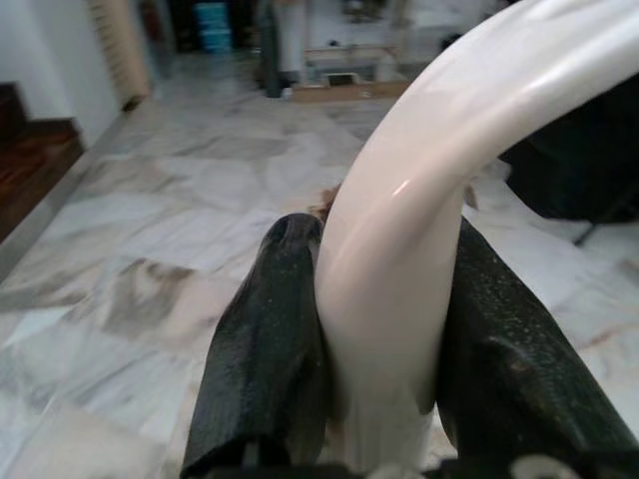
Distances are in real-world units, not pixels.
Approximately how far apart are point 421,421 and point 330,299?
0.033m

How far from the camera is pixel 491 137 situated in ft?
0.273

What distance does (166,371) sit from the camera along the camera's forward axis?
3.299ft

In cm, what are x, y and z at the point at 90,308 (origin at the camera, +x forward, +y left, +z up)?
(119.8, 68.5, -22.1)

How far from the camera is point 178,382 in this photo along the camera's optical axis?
0.981m

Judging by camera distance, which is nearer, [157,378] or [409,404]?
[409,404]

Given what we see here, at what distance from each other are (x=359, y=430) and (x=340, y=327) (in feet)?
0.077

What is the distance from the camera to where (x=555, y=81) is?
0.242 ft

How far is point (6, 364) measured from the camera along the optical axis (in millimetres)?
1044

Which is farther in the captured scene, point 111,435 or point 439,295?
point 111,435

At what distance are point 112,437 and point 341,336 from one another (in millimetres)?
1033

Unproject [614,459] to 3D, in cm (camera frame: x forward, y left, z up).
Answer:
(9.7, -7.0, -5.4)

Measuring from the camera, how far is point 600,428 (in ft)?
0.247

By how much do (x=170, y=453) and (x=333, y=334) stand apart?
963 mm

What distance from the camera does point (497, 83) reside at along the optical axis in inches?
3.15

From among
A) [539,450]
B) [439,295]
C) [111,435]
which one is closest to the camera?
[439,295]

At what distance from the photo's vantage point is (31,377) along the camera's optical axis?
3.314 feet
